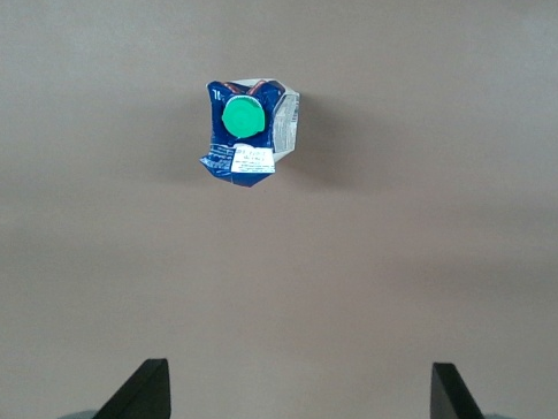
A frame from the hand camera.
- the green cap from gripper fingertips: 242 millimeters.
